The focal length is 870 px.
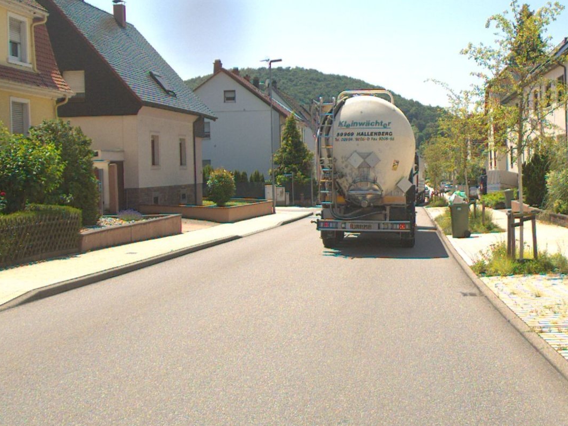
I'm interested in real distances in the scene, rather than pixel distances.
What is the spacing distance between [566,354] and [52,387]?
14.6 ft

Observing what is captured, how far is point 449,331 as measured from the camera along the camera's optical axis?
957cm

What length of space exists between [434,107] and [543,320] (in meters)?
22.2

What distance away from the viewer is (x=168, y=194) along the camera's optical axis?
4112cm

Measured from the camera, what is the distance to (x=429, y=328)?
973cm

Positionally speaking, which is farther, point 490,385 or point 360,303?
point 360,303

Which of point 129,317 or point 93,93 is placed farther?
point 93,93

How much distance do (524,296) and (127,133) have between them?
27.4 m

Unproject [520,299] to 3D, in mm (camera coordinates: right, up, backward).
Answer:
(3294, -1145, -11869)

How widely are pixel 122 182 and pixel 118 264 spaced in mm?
19667

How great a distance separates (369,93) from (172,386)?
1544 cm

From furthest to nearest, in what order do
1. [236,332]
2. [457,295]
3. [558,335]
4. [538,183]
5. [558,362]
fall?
[538,183] → [457,295] → [236,332] → [558,335] → [558,362]

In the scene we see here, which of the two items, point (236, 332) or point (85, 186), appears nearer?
point (236, 332)

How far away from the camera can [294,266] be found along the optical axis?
18.0 meters

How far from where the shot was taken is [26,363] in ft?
27.0

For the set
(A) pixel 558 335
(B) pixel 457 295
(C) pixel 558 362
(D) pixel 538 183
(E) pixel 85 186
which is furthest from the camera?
(D) pixel 538 183

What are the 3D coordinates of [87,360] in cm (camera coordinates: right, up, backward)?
(-181, -130, -825)

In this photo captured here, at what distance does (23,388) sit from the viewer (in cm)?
711

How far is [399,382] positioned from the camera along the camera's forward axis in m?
7.01

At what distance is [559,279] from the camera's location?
46.0ft

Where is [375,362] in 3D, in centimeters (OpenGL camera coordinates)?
(83, -130, -788)

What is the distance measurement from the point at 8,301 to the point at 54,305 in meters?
0.61

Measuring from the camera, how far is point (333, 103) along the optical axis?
70.4 ft
